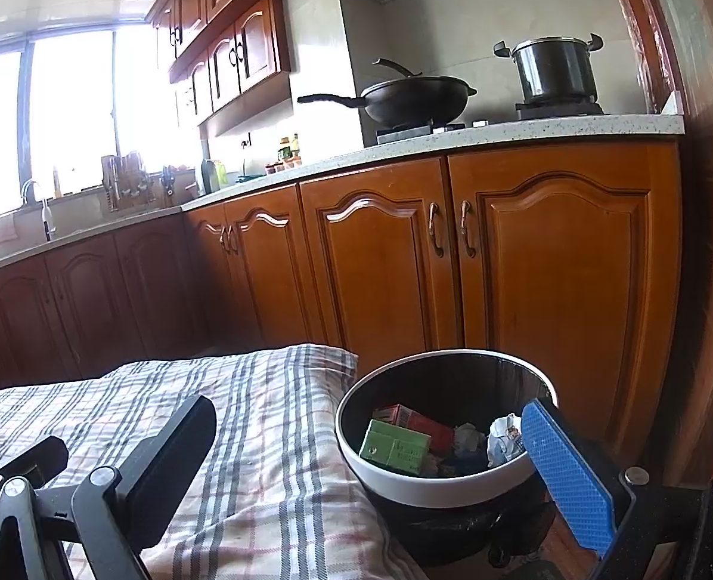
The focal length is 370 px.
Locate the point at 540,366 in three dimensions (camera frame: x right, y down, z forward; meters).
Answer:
(0.384, 0.161, 0.689)

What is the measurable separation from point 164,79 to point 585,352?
278.6 centimetres

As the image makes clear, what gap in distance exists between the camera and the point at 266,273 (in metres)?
1.242

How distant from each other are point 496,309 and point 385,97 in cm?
63.4

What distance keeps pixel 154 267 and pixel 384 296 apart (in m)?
1.197

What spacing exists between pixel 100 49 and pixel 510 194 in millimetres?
2738

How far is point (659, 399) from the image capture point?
1.694ft

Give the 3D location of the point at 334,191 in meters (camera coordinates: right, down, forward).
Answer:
(-0.058, -0.251, 0.918)

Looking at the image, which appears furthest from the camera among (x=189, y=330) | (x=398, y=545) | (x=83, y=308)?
(x=189, y=330)

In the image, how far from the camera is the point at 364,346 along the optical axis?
1.025 metres

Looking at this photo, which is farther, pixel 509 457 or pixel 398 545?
pixel 509 457

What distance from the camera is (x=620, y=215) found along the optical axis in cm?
49.9

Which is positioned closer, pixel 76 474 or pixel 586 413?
pixel 76 474

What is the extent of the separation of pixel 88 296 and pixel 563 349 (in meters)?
1.736

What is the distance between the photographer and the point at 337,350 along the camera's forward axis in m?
0.546

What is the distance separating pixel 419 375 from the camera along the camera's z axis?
407mm

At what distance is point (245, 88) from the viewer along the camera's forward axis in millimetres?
1476

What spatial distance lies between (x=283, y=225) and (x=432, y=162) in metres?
0.546

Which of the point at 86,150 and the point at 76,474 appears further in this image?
the point at 86,150

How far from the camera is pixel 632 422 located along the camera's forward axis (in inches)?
22.21

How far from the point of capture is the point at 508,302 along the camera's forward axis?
0.701 m

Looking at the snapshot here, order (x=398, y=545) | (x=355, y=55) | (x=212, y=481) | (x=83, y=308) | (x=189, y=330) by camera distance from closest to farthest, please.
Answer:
(x=398, y=545), (x=212, y=481), (x=355, y=55), (x=83, y=308), (x=189, y=330)

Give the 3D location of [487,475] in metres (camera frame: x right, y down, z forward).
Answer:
(0.090, 0.128, 0.219)
